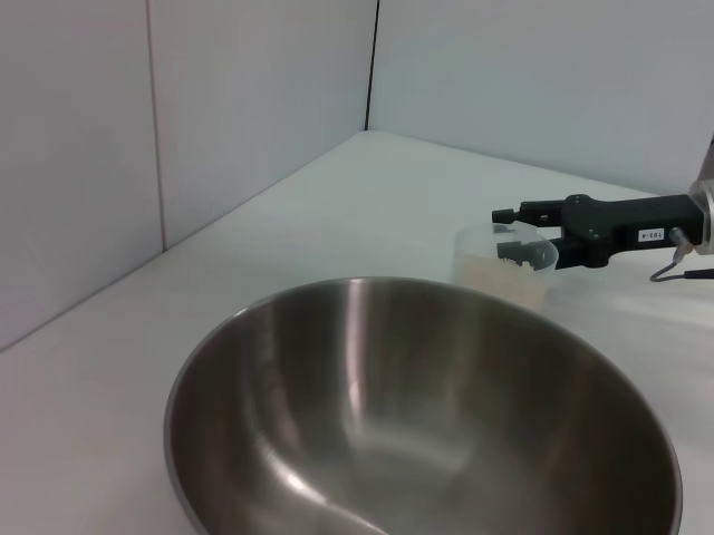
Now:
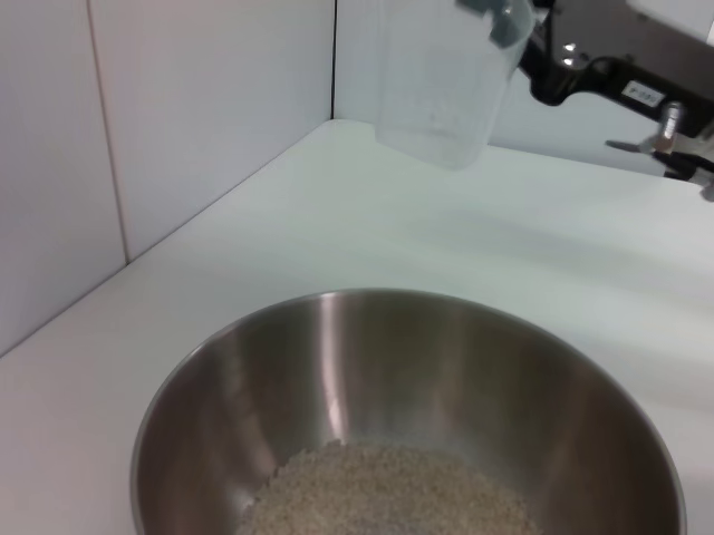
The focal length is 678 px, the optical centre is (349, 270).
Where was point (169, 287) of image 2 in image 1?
[202, 273]
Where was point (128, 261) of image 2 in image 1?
[165, 248]
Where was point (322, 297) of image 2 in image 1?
[351, 281]
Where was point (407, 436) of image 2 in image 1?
[422, 420]
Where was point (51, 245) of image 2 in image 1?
[99, 225]
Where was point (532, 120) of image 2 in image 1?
[557, 143]
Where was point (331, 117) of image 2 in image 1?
[365, 128]
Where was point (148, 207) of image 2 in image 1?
[188, 199]
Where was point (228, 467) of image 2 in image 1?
[254, 431]
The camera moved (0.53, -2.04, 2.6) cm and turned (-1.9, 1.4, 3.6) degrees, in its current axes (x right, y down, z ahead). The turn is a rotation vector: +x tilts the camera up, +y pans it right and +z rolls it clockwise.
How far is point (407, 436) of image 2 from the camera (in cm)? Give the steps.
In image 1: (422, 420)
Lens distortion: small
With the camera's turn undone = (422, 420) rotated by (1.9, -1.4, -3.6) degrees = (413, 392)
Disparity in y = 392 − 436 = -44 px
Pixels from centre = 392 − 270 = 122 px
Depth = (focal length × move down − pixels from centre × move ahead) / disparity = (678 × (-2.04) − 122 × 2.6) / (-44) = (-1383.12 − 317.2) / (-44) = -1700.32 / (-44) = 38.6 cm
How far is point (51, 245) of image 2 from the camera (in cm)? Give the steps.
In image 1: (99, 225)
Lens distortion: small
With the camera's turn undone = (99, 225) rotated by (1.9, -1.4, -3.6) degrees = (76, 218)
Disparity in y = 218 − 245 = -27 px
Pixels from centre = 218 − 270 = -52 px
Depth = (focal length × move down − pixels from centre × move ahead) / disparity = (678 × (-2.04) − (-52) × 2.6) / (-27) = (-1383.12 − (-135.2)) / (-27) = -1247.92 / (-27) = 46.2 cm
